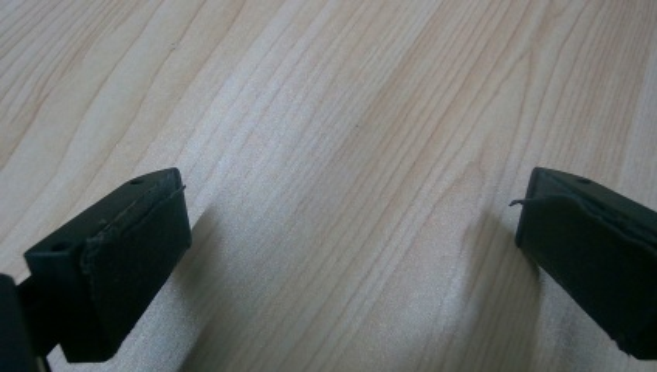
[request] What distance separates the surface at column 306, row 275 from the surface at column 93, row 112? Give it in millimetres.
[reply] Roughly 91 millimetres.
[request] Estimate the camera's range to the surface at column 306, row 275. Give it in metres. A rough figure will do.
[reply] 0.09 metres, roughly.
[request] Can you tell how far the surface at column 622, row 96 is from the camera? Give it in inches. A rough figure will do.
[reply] I'd estimate 5 inches.
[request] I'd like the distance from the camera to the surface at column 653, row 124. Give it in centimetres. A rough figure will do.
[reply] 11 centimetres or so.
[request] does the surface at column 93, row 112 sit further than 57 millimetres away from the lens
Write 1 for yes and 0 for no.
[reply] 1
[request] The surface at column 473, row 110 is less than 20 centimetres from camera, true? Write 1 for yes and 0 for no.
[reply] 1
